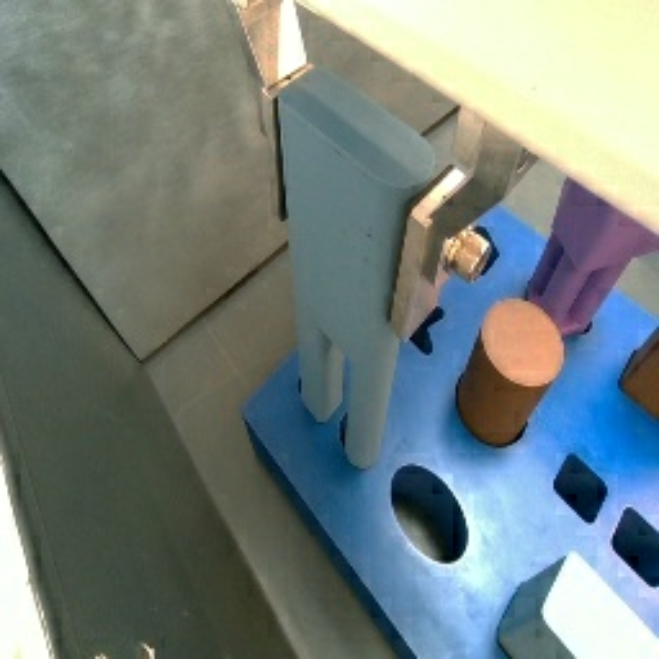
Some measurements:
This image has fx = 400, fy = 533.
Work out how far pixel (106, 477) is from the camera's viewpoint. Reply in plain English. Looks like 181 millimeters.
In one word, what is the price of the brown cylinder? Unknown
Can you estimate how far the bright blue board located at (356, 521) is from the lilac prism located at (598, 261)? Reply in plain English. 161 millimeters
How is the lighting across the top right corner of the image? Very bright, almost washed out
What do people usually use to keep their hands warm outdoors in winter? Gloves or mittens
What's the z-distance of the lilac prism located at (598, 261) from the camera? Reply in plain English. I'd estimate 204 millimeters.
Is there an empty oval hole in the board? Yes, the board has an empty oval hole.
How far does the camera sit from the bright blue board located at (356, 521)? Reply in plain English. Depth: 216 millimeters.
